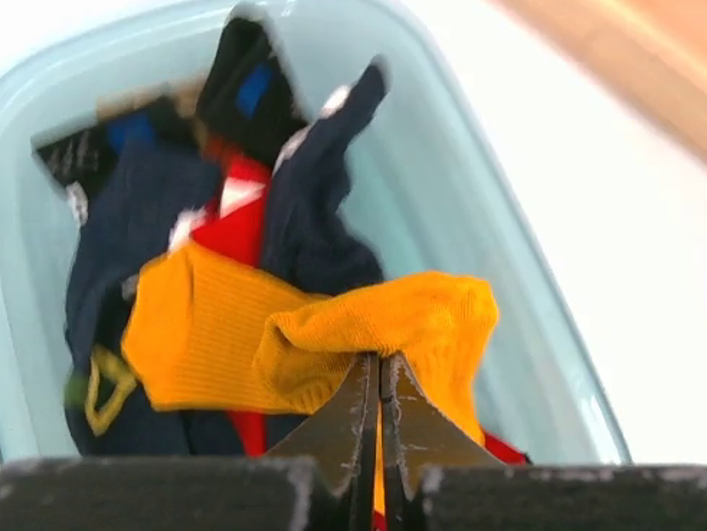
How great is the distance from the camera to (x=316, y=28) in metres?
0.32

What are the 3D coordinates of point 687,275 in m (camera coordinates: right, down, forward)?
(0.214, 0.006, 0.346)

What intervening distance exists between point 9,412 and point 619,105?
0.40 m

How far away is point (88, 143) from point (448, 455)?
0.30 metres

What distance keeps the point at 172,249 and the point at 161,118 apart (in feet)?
0.28

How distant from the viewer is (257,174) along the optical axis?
30.0 cm

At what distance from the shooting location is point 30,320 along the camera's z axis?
0.905 feet

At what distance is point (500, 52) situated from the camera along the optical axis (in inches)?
15.52

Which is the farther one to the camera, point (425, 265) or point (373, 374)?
point (425, 265)

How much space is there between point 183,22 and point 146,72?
0.109ft

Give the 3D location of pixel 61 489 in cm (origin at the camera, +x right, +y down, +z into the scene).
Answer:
(-1.8, 1.4, 3.4)

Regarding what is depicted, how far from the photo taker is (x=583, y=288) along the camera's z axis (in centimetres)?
34.2

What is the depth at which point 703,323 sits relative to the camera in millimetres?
337

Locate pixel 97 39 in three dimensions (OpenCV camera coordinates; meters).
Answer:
(-0.130, -0.114, 0.299)

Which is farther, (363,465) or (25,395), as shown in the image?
(25,395)

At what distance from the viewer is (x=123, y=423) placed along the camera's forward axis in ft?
0.85

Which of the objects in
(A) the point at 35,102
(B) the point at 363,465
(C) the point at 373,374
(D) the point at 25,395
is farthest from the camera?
(A) the point at 35,102

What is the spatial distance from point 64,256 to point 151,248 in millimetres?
74

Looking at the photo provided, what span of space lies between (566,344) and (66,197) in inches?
11.10

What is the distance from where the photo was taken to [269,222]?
0.898 feet

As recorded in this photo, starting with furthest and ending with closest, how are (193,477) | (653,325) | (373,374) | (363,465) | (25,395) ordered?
(653,325) > (25,395) > (373,374) > (363,465) > (193,477)

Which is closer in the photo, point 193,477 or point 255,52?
point 193,477

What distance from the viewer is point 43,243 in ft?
1.02
